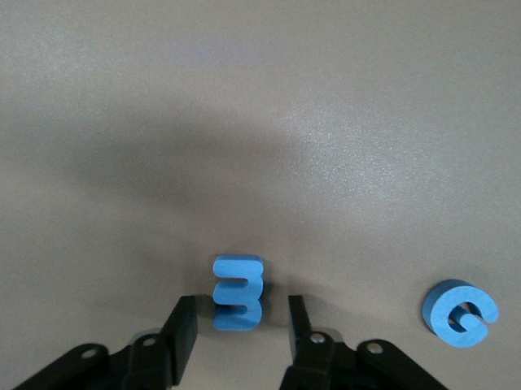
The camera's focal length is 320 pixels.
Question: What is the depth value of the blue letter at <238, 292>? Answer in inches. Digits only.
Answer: 6.0

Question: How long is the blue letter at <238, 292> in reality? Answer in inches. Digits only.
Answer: 1.5

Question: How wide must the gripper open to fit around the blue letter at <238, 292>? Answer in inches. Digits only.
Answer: 0.9

